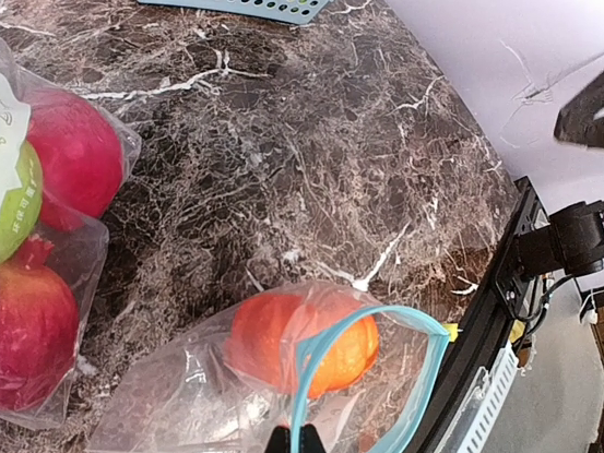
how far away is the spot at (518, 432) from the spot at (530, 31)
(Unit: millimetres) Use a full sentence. The distance from the spot at (530, 31) to the spot at (518, 432) is 595 mm.
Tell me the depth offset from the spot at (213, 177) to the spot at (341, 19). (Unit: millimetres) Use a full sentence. Taking the spot at (213, 177) as the reference, the spot at (341, 19) is farther away by 176 mm.
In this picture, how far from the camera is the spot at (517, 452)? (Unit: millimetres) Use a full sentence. The camera is separated from the spot at (517, 452) by 354 mm.
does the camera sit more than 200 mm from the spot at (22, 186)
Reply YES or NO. NO
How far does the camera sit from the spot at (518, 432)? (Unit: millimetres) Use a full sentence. The estimated depth of the spot at (518, 432) from the camera is 364 mm.
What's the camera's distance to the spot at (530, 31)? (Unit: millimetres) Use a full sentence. By my estimate, the spot at (530, 31) is 480 mm from the camera.
